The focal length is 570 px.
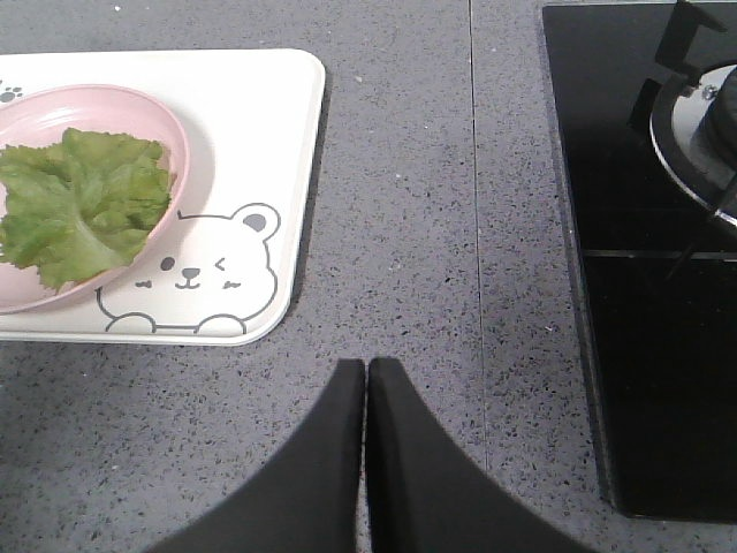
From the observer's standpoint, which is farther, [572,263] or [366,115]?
[366,115]

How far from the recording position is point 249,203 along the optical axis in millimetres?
397

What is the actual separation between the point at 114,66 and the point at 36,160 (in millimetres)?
128

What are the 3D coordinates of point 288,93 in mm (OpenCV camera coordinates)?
(-63, -131, 456)

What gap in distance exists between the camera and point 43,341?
346 millimetres

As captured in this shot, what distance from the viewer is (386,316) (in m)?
0.34

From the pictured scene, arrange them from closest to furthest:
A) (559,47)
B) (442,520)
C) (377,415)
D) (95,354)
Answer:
1. (442,520)
2. (377,415)
3. (95,354)
4. (559,47)

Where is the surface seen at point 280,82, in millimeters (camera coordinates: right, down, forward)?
(-71, -143, 464)

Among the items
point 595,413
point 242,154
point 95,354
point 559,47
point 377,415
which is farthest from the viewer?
point 559,47

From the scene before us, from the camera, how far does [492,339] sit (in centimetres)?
32.7

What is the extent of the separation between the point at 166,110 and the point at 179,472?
0.830 feet

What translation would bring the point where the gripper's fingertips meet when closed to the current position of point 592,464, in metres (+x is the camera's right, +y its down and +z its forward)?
(0.112, 0.073, 0.165)

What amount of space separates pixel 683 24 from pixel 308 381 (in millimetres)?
352

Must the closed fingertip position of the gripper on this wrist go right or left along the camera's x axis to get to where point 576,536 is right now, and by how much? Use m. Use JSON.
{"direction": "right", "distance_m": 0.097}

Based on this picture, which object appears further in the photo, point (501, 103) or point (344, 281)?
point (501, 103)

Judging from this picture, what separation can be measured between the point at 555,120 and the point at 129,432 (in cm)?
35.2

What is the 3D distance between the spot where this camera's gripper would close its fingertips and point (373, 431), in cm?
2.5

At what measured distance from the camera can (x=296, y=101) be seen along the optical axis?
451 millimetres

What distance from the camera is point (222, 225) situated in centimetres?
38.8

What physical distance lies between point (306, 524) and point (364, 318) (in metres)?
0.28

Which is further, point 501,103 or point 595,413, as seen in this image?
point 501,103

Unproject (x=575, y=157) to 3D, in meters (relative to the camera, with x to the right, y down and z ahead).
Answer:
(0.143, -0.070, 0.394)

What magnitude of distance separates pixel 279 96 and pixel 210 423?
26.2cm

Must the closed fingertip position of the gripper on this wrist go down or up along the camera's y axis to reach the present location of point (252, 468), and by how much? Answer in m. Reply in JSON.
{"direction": "down", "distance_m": 0.080}

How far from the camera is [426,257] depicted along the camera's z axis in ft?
1.19

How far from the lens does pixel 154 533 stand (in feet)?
0.93

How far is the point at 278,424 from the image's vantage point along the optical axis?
30.9 centimetres
